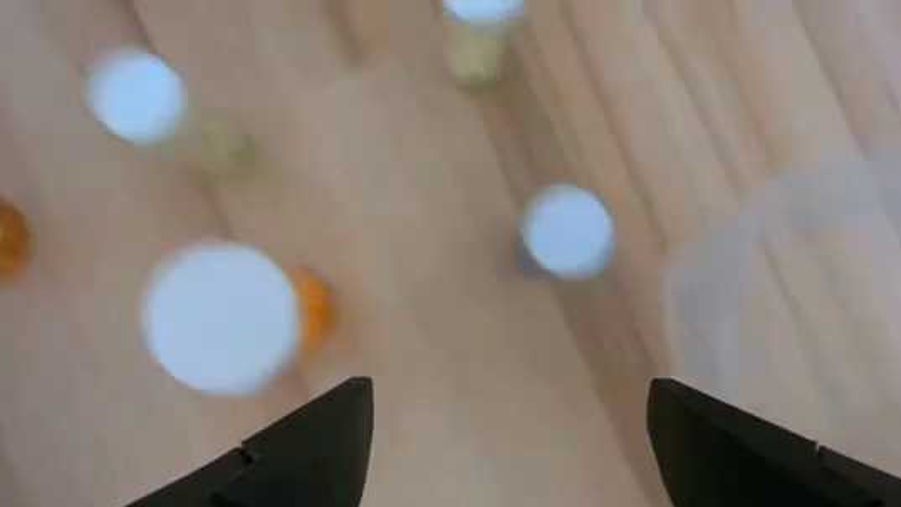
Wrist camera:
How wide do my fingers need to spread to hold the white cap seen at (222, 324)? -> 46 millimeters.
